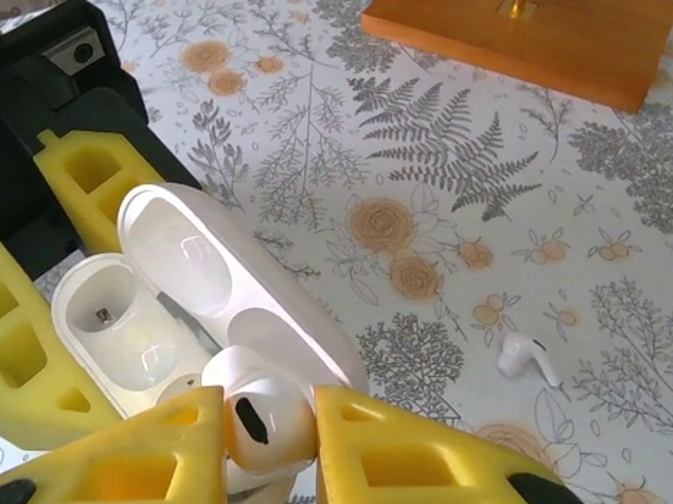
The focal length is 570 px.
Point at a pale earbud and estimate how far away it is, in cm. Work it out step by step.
Location: (268, 411)
Edge pixels: (240, 345), (286, 470)
Size in the image = √((286 - 240)² + (470 - 345)²) = 133 px
True size ≈ 2.0 cm
Distance from the camera = focal length × true size / size in the image = 570 × 2.0 / 133 = 8.6 cm
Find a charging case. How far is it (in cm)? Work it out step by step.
Location: (147, 316)
Edge pixels: (122, 414), (277, 264)
Size in the image = √((277 - 122)² + (414 - 264)²) = 216 px
True size ≈ 4.1 cm
Distance from the camera = focal length × true size / size in the image = 570 × 4.1 / 216 = 10.8 cm
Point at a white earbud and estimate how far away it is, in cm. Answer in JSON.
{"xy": [522, 349], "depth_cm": 28.2}
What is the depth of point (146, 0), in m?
0.529
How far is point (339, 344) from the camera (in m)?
0.095
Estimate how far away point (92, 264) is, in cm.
11.5
